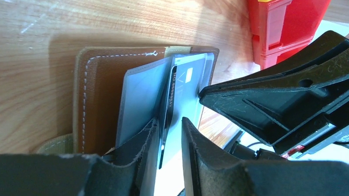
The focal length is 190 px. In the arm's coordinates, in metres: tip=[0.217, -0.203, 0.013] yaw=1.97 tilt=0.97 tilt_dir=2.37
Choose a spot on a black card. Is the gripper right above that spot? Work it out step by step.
Black card: at (171, 94)
Going straight down, the gripper lands at: (169, 120)
Offset right in the picture ~ 0.000 m
Offset up in the picture ~ 0.025 m
Picture right, in the arm's axes = (cos(yaw), sin(yaw)) = (cos(1.97), sin(1.97)) = (-0.389, 0.921)
Picture up, in the arm's axes = (-sin(yaw), cos(yaw)) = (-0.921, -0.389)
Move = offset right * picture right + offset up * picture up = 0.000 * (-0.389, 0.921) + 0.025 * (-0.921, -0.389) = (-0.023, -0.010) m
Goal = tip + move = (0.217, -0.203) + (-0.023, -0.010) = (0.194, -0.213) m
Distance to move = sqrt((-0.023)**2 + (-0.010)**2) = 0.025 m
Lined up (within 0.02 m)? 0.025 >= 0.02, so no
